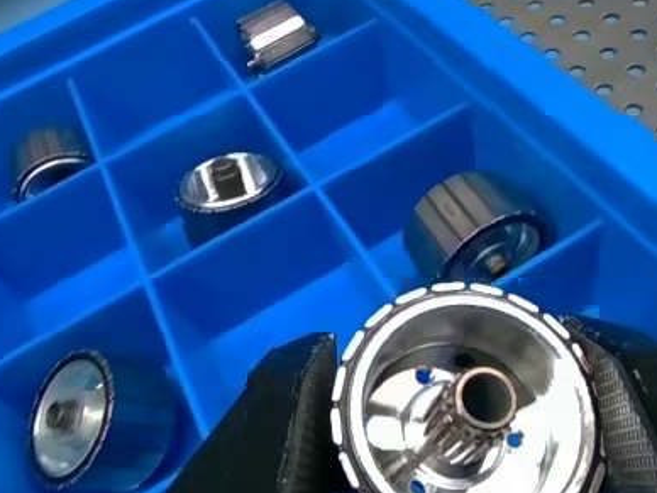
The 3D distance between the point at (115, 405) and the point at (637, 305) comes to 12.3 centimetres.
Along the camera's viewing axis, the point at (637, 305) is 14.7 centimetres out.
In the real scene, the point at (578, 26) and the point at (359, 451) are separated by 20.9 centimetres, point to point.
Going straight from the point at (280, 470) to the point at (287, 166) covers 13.3 centimetres.
